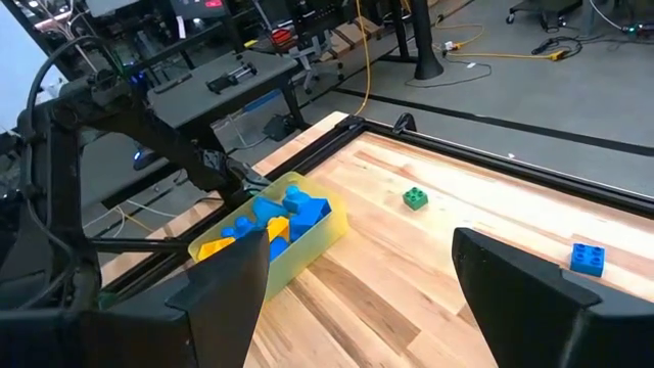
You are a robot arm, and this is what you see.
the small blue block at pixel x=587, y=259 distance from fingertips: 440 millimetres.
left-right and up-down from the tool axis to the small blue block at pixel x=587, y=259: 308 millimetres right, then 176 millimetres down.
